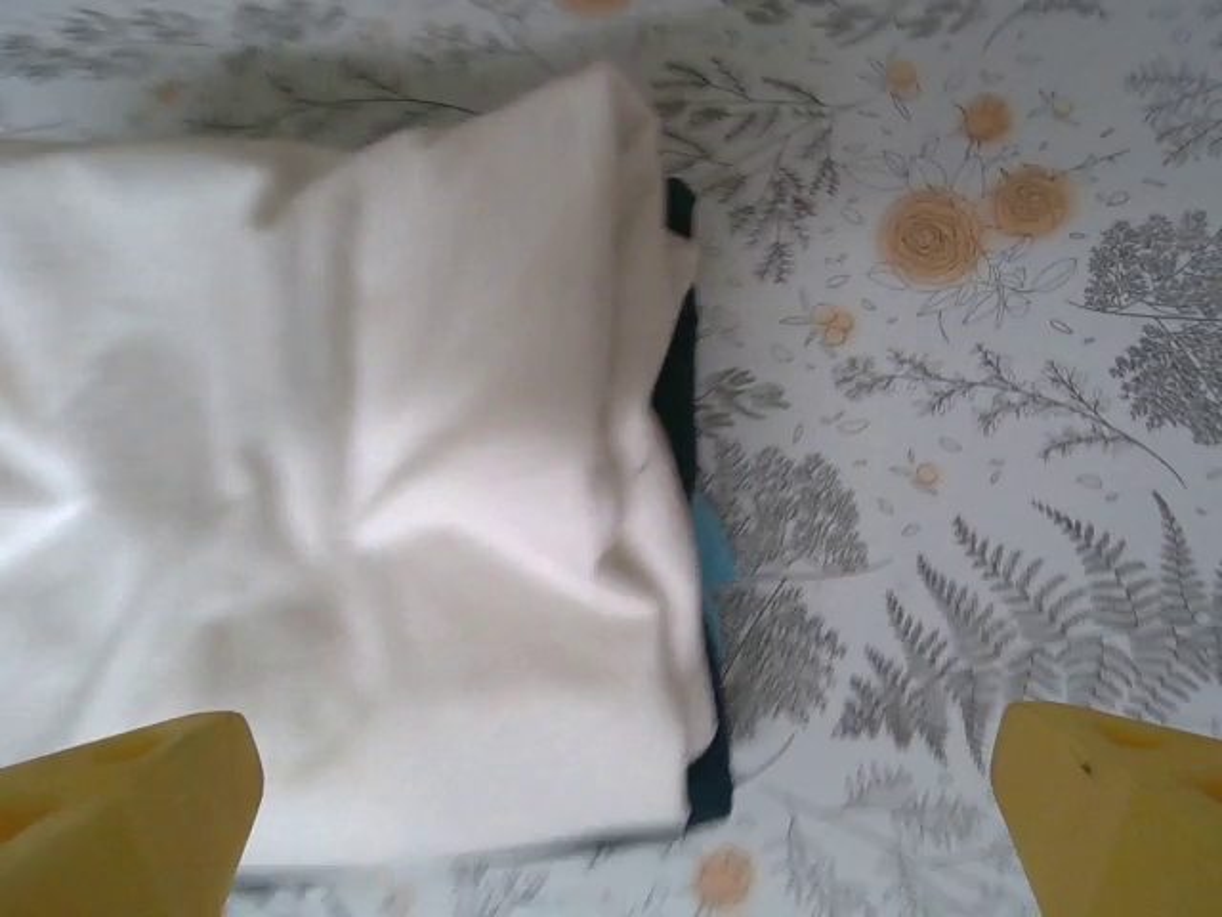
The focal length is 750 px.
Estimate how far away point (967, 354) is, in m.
0.281
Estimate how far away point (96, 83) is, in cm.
32.8
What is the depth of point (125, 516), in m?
0.193
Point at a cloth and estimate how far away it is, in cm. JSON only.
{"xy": [337, 469], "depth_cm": 19.4}
